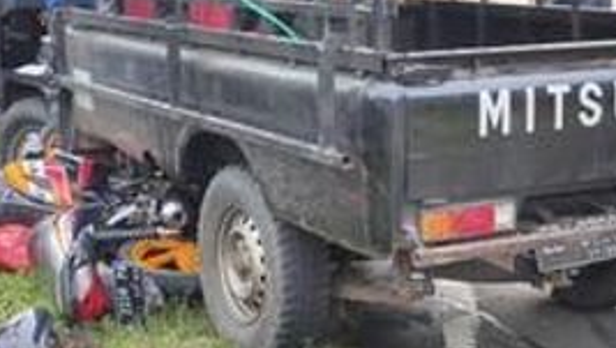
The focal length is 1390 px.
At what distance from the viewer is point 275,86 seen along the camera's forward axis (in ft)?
15.6

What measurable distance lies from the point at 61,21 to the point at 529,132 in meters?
2.91

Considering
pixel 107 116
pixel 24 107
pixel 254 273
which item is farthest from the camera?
pixel 24 107

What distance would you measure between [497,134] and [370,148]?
0.41 meters

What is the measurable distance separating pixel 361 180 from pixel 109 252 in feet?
5.23

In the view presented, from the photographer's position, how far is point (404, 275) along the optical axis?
4.38m

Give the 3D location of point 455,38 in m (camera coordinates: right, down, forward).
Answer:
(0.74, -0.68, 7.00)

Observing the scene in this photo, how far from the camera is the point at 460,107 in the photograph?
4260 mm

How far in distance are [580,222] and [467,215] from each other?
489 millimetres

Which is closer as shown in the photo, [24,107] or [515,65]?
[515,65]

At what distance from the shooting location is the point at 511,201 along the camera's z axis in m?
4.44

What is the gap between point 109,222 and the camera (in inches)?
222

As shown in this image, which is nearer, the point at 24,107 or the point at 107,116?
the point at 107,116

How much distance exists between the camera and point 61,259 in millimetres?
5495

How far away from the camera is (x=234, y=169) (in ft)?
17.0

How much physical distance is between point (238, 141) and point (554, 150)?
1.18 meters

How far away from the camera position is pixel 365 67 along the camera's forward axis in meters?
4.28

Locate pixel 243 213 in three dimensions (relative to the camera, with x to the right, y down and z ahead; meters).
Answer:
(-0.24, 0.14, 5.10)

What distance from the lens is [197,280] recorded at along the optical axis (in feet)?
18.4

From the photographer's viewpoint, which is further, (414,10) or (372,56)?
(414,10)

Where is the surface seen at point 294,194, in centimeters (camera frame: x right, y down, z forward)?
(-5, 7, 472)

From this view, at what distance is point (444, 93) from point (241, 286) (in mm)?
1366

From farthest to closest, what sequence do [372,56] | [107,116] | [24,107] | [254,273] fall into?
[24,107], [107,116], [254,273], [372,56]
